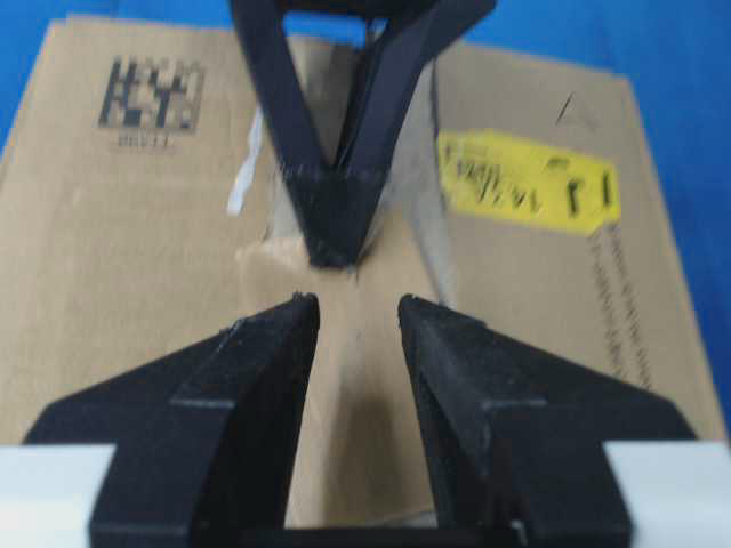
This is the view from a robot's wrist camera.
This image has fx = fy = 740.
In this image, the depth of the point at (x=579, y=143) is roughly 25.7 cm.
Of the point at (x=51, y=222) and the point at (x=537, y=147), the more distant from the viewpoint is the point at (x=537, y=147).
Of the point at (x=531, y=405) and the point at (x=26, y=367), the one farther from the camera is the point at (x=26, y=367).
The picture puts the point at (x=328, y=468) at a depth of 17.9 cm.
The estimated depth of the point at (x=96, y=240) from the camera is 20.9 cm.
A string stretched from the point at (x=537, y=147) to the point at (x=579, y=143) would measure 1.7 cm.
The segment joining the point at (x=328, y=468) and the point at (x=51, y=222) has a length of 10.6 cm.
